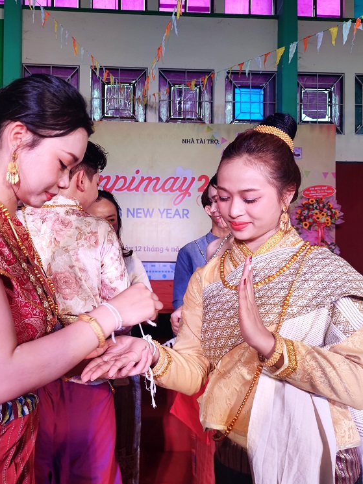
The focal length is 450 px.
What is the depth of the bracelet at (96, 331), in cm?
75.5
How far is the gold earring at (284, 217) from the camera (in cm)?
95.5
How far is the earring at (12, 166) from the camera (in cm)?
78.0
